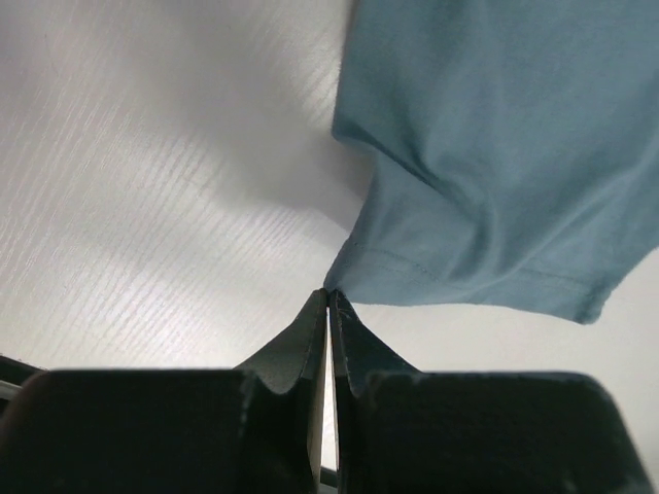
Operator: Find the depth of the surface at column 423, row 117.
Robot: 14.2 cm
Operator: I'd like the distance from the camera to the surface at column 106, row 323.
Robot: 18.4 cm
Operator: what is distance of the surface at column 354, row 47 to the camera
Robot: 13.6 cm
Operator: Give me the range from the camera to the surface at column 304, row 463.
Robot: 6.5 cm
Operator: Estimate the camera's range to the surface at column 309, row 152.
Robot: 15.7 cm
